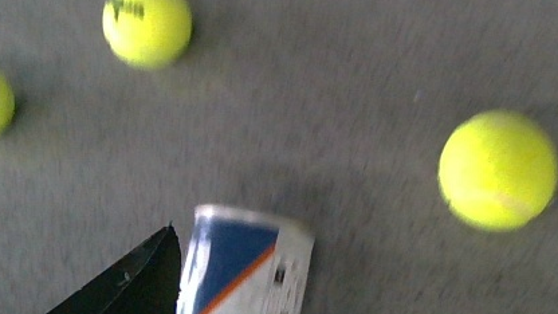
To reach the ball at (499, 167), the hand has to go right.
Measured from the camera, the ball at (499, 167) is 290mm away.
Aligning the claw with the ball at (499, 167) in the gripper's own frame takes 73mm right and 95mm down.
